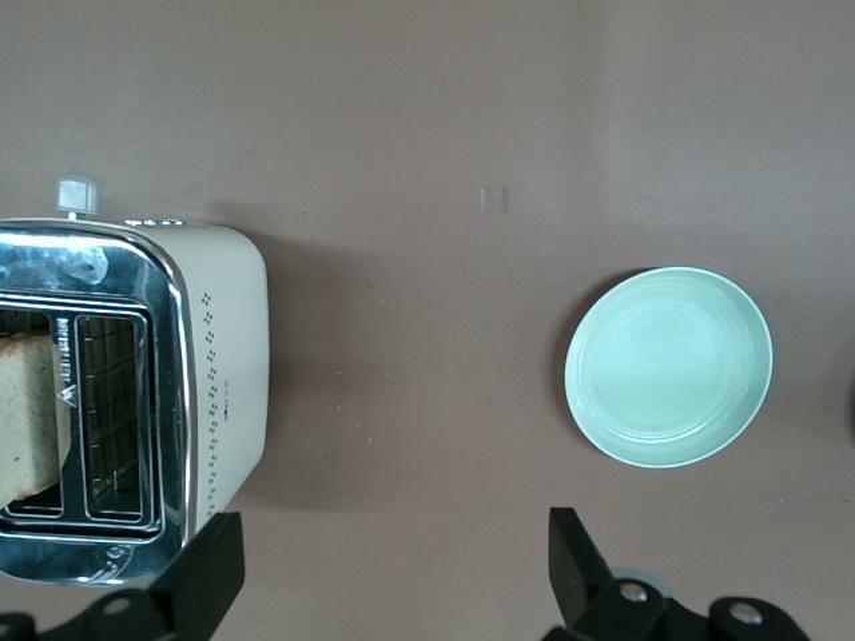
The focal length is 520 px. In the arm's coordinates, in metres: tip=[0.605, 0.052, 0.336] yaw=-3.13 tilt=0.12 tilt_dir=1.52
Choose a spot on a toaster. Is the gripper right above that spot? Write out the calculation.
Toaster: at (221, 387)
Where the gripper would land: (423, 317)
Gap right in the picture ~ -0.144 m
Gap up in the picture ~ -0.023 m
Picture right, in the arm's axes = (cos(yaw), sin(yaw)) = (cos(-3.13), sin(-3.13)) = (-1.000, -0.012)
Picture up, in the arm's axes = (-sin(yaw), cos(yaw)) = (0.012, -1.000)
Move = gap right * picture right + gap up * picture up = -0.144 * (-1.000, -0.012) + (-0.023) * (0.012, -1.000) = (0.144, 0.025) m
Goal = tip + move = (0.605, 0.052) + (0.144, 0.025) = (0.749, 0.077) m
Length of the move = sqrt(0.144**2 + 0.025**2) = 0.146 m
Lined up (within 0.02 m)? 0.146 >= 0.02, so no
